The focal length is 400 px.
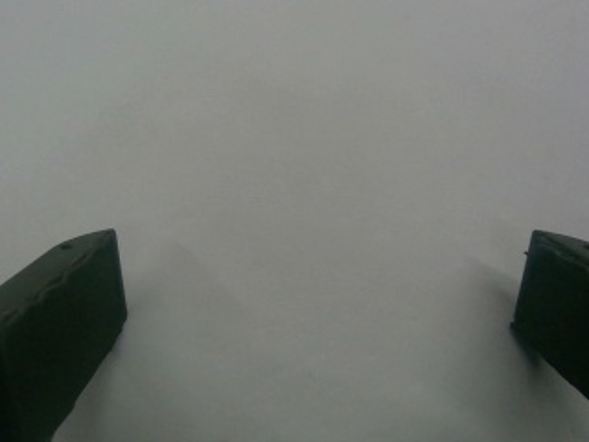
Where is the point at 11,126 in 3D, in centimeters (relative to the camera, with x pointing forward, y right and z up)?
(12.1, -8.8, 2.9)

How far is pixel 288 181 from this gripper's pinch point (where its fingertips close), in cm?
1.9

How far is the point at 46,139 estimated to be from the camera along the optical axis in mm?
119

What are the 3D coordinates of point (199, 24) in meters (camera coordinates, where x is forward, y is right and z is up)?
(0.144, -0.035, 0.071)

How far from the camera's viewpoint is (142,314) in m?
0.098

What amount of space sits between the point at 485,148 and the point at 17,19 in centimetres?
16.9

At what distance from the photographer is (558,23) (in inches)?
5.87

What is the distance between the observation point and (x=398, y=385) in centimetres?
9.3

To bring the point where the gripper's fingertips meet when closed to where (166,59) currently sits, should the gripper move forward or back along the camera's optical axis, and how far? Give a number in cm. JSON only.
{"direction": "forward", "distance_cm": 2.3}

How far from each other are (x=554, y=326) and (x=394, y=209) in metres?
0.047

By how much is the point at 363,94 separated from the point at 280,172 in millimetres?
40

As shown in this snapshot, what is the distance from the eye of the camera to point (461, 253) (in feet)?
0.353

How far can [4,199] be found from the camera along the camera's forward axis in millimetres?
109

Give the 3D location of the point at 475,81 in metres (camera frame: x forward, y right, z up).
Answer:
(0.134, 0.060, 0.046)

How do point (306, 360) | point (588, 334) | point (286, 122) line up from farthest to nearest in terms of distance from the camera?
1. point (286, 122)
2. point (306, 360)
3. point (588, 334)

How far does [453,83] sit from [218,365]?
11.4 centimetres

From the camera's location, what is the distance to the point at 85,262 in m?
0.067

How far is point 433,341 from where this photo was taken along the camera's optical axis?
0.319 ft

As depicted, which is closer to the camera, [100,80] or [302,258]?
[302,258]

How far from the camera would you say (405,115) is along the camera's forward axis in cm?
12.7

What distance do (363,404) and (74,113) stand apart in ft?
0.388

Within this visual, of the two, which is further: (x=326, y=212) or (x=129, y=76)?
(x=129, y=76)

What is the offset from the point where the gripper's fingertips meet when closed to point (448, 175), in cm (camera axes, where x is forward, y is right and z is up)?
(0.5, 3.9, 2.0)

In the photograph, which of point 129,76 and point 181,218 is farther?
point 129,76

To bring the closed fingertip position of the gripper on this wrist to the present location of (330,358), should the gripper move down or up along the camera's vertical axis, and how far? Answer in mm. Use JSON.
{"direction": "down", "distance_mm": 26}

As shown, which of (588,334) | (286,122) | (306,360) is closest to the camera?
(588,334)

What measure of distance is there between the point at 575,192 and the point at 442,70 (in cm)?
5.6
